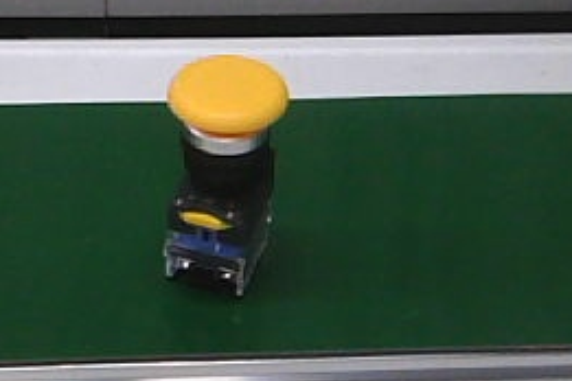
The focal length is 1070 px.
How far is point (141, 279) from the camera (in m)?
0.383
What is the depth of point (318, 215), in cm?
40.9
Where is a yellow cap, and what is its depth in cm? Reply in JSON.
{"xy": [220, 95], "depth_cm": 33.3}
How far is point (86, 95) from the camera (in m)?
0.578
